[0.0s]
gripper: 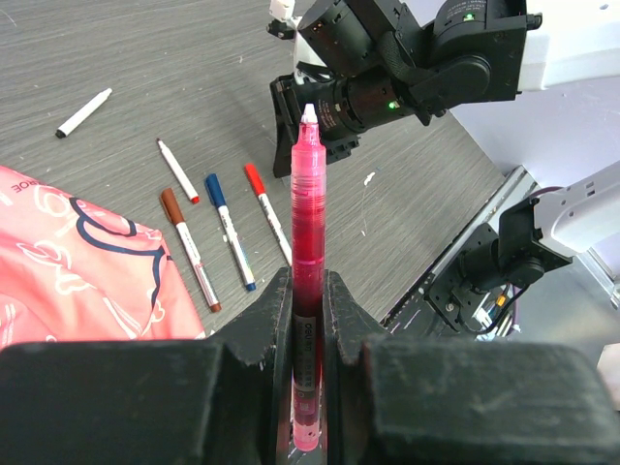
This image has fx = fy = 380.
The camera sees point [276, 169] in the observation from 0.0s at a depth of 46.5 cm.
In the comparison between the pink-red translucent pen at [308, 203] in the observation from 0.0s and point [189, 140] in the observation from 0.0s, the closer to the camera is the pink-red translucent pen at [308, 203] in the observation from 0.0s.
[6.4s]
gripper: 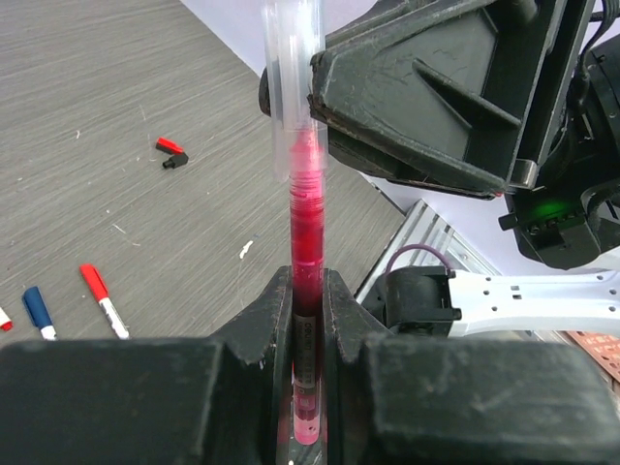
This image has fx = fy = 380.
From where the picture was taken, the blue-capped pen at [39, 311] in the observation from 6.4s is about 34.7 cm away.
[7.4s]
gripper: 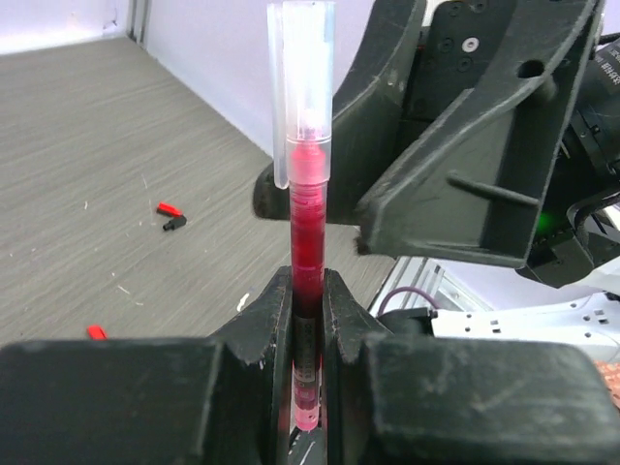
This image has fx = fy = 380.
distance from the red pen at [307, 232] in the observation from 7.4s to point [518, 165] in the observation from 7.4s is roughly 8.5 cm
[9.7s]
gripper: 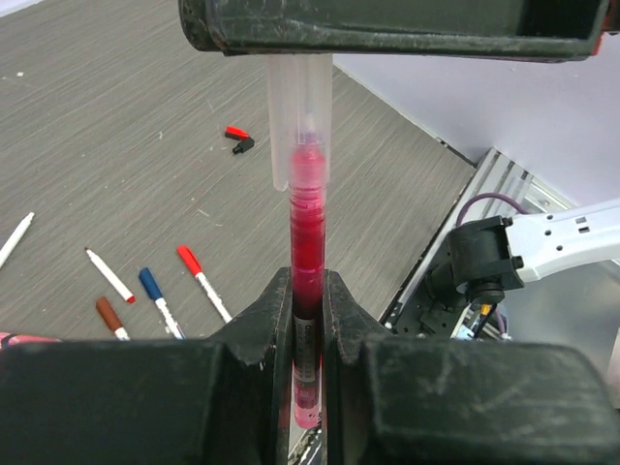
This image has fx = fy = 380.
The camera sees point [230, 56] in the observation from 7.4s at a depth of 72.8 cm.
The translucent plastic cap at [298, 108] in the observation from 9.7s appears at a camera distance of 8.7 cm.
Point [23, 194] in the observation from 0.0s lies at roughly 32.8 cm from the camera.
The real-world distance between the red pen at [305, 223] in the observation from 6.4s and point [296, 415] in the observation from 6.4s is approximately 7.2 cm.
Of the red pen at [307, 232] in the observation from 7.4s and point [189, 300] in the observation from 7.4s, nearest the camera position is the red pen at [307, 232] in the observation from 7.4s.
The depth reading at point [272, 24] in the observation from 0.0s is 38.4 cm.
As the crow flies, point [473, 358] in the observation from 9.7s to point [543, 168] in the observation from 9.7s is 75.1 cm.
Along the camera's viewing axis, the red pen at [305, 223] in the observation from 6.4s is 10.4 cm out.
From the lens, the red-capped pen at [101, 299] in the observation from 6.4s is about 37.9 cm away.
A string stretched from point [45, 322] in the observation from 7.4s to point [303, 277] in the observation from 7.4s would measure 41.6 cm.
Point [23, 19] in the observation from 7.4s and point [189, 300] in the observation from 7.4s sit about 55.4 cm from each other.
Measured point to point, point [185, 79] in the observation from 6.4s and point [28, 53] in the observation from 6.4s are 19.9 cm apart.
